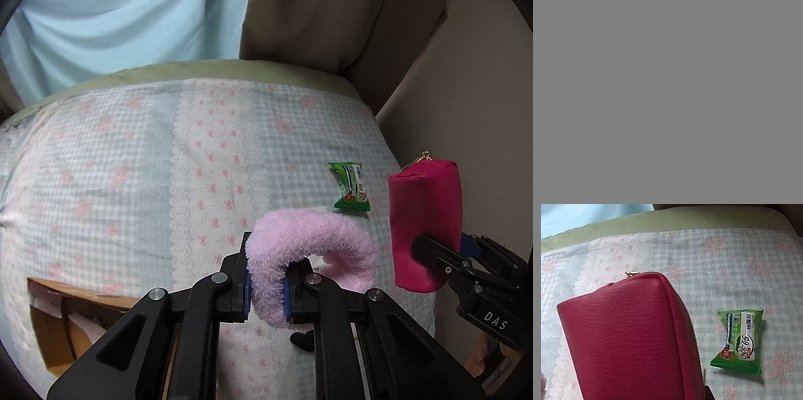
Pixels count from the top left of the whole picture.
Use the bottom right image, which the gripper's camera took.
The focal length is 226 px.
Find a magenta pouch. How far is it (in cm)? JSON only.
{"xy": [640, 374], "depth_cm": 8.7}
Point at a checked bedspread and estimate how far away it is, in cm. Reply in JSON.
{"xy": [794, 396], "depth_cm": 27.3}
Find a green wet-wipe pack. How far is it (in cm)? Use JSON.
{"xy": [739, 342], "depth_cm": 29.9}
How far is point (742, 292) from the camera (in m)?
0.378
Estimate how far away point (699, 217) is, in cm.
52.2
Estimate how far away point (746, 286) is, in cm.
38.0
